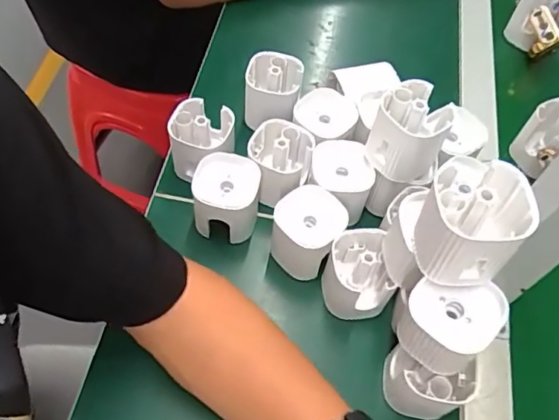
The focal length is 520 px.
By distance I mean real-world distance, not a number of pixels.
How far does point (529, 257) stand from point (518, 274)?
2.9 cm

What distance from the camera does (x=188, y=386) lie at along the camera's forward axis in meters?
0.38

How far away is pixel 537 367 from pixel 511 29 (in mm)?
409

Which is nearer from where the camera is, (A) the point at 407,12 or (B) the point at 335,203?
(B) the point at 335,203

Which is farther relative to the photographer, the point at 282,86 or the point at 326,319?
the point at 282,86

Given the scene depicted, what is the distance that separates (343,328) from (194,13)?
44.0 centimetres

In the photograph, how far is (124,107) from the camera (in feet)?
3.22

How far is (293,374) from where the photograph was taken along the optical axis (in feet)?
1.14

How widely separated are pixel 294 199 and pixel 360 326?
0.408 ft

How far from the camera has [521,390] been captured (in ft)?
1.84

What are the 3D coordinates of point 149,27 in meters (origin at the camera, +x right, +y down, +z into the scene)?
(-0.173, -0.242, 0.700)

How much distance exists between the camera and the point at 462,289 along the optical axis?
342mm

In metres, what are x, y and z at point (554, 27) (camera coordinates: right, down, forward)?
(0.314, -0.207, 0.598)

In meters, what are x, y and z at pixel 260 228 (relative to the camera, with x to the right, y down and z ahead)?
(-0.018, 0.018, 0.510)

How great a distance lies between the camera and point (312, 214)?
1.461ft

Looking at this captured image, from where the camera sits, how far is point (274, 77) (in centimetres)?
52.3

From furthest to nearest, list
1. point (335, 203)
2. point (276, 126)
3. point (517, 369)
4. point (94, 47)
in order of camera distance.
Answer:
point (94, 47) > point (517, 369) > point (276, 126) > point (335, 203)

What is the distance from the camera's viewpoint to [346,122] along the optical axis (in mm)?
504

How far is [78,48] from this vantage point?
88.7 centimetres

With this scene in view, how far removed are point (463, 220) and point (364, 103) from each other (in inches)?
9.24

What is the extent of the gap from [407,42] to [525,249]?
42.9cm

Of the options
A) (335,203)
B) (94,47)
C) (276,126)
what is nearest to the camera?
(335,203)

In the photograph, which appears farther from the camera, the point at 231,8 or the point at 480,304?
the point at 231,8
